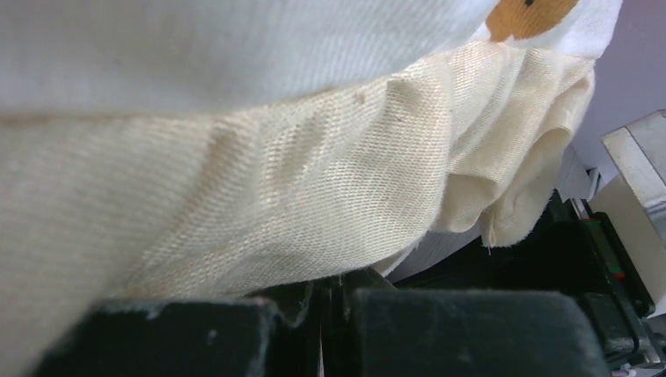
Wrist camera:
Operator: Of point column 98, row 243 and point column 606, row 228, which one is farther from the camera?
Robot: The more distant is point column 606, row 228.
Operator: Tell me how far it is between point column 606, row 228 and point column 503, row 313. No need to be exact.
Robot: Somewhere around 18 cm.
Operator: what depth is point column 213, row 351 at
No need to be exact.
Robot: Around 3 cm.
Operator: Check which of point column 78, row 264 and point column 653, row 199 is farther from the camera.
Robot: Point column 653, row 199, by depth.
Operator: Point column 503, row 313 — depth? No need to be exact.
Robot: Roughly 3 cm.
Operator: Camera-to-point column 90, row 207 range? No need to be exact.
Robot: Around 5 cm.
